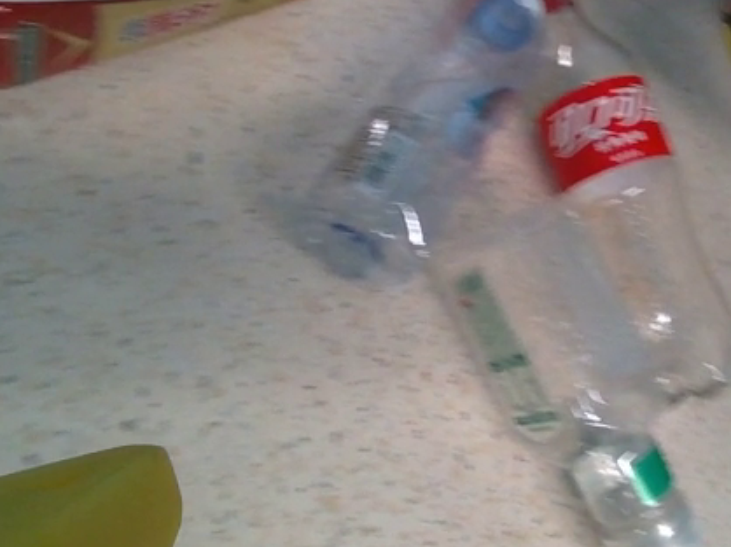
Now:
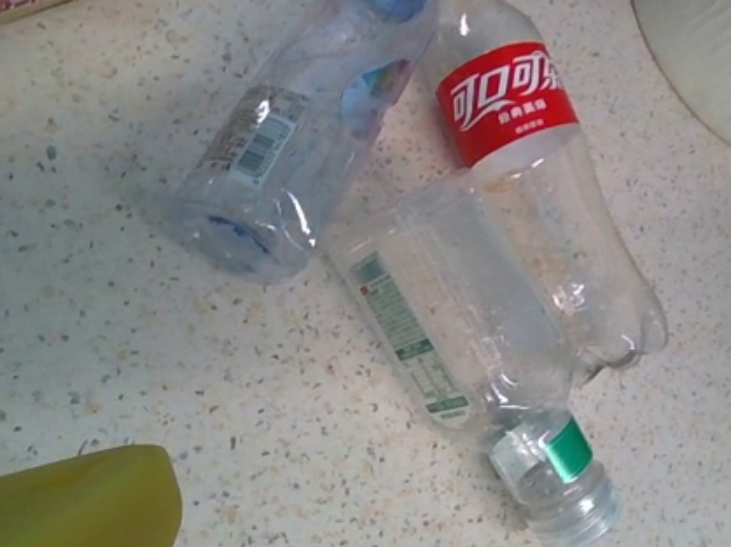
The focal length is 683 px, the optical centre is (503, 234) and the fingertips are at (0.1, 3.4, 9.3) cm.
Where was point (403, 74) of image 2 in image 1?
[506, 101]
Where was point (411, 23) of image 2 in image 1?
[517, 53]
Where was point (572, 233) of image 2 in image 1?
[661, 262]
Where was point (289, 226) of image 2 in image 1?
[401, 237]
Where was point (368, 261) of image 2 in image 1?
[468, 275]
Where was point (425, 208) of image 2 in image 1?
[524, 229]
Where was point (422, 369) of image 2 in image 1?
[513, 382]
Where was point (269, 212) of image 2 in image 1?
[386, 222]
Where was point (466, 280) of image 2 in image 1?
[559, 299]
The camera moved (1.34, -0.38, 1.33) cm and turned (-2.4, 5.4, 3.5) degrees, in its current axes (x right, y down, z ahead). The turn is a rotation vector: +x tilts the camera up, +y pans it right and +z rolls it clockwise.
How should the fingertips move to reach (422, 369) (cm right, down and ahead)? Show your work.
Match in image 1: (513, 382)
Lens distortion: small
Without the rotation = (513, 382) rotated by (2.4, -5.4, -3.5) degrees = (457, 354)
Parallax in x = 457 - 422 = 35 px
Pixels from centre = 457 - 503 = -46 px
Depth = (focal length * move right - pixels from centre * move ahead) / parallax = (683 * 1.34 - (-46) * 1.33) / 35 = (915.22 - (-61.18)) / 35 = 976.4 / 35 = 27.9 cm
Right of the camera = (x - centre x) * depth / focal length = (422 - 503) * 27.9 / 683 = -3.3 cm
Down from the camera = (y - centre y) * depth / focal length = (369 - 234) * 27.9 / 683 = 5.5 cm
From the fingertips = (right, down, depth) - fingertips = (-3.3, 5.5, 27.9) - (0.1, 3.4, 9.3) = (-3.4, 2.1, 18.6) cm
Would closing now pinch that exact spot? no
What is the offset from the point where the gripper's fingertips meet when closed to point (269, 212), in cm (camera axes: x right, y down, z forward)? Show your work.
Match in image 1: (386, 222)
Lens distortion: small
Without the rotation = (386, 222) rotated by (2.4, -5.4, -3.5) degrees = (317, 202)
Parallax in x = 317 - 269 = 48 px
Pixels from centre = 317 - 503 = -186 px
Depth = (focal length * move right - pixels from centre * move ahead) / parallax = (683 * 1.34 - (-186) * 1.33) / 48 = (915.22 - (-247.38)) / 48 = 1162.6 / 48 = 24.2 cm
Right of the camera = (x - centre x) * depth / focal length = (269 - 503) * 24.2 / 683 = -8.3 cm
Down from the camera = (y - centre y) * depth / focal length = (212 - 234) * 24.2 / 683 = -0.8 cm
From the fingertips = (right, down, depth) - fingertips = (-8.3, -0.8, 24.2) - (0.1, 3.4, 9.3) = (-8.4, -4.2, 14.9) cm
Would closing now pinch that exact spot? no
